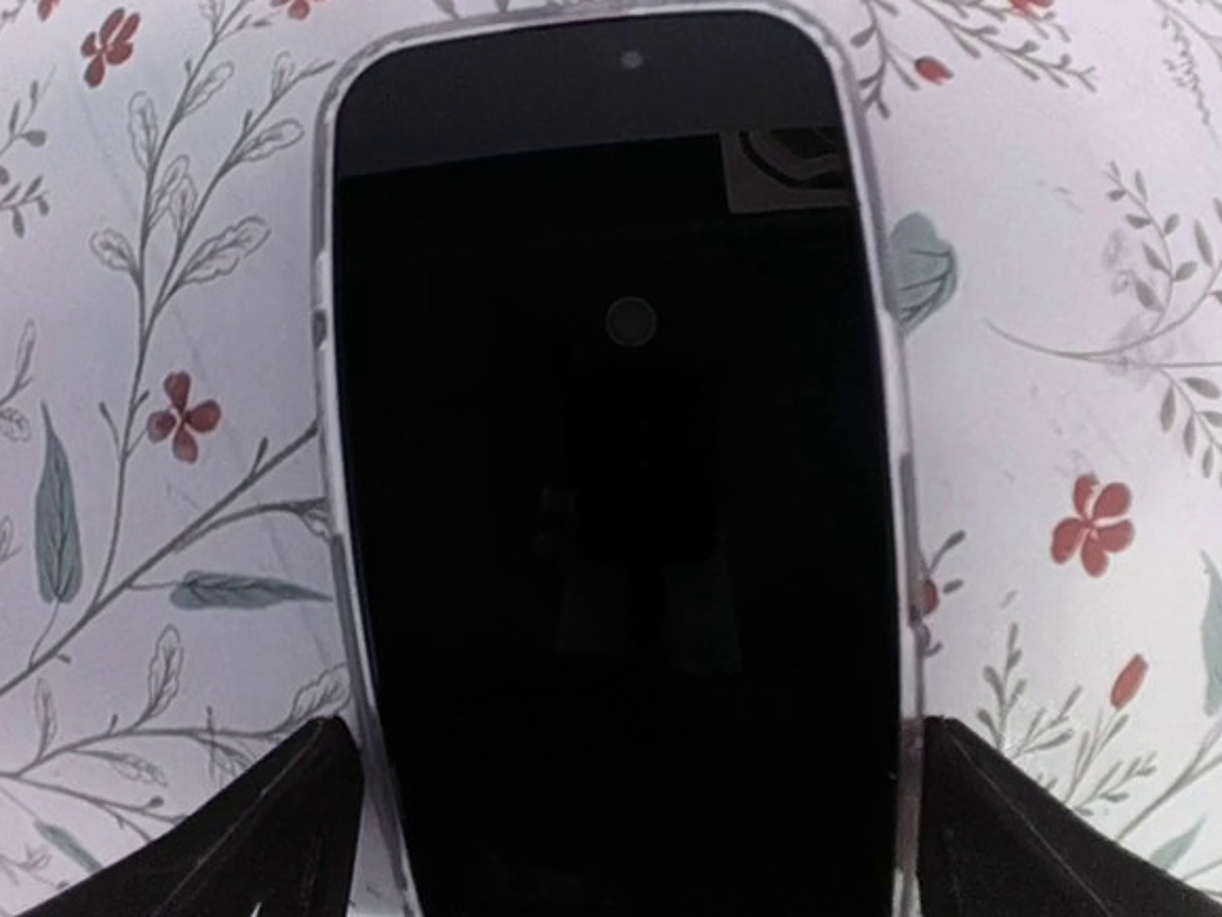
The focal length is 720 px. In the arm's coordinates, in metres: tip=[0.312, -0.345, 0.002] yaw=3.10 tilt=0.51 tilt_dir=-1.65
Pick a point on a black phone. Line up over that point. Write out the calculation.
Black phone: pixel (616, 447)
Spot straight below the gripper: (632, 766)
Gap right in the image ≈ -0.002 m
Gap up in the image ≈ 0.046 m
Image right, in the arm's axes = (cos(yaw), sin(yaw)) = (cos(3.10), sin(3.10)) = (-0.999, 0.042)
Image up, in the arm's axes = (-sin(yaw), cos(yaw)) = (-0.042, -0.999)
Move = gap right * image right + gap up * image up = -0.002 * (-0.999, 0.042) + 0.046 * (-0.042, -0.999) = (0.000, -0.046) m
Goal = tip + move = (0.312, -0.345) + (0.000, -0.046) = (0.312, -0.391) m
Length of the move = sqrt(0.000^2 + (-0.046)^2) = 0.046 m
Lined up before the move (within 0.02 m)? 0.046 >= 0.02, so no
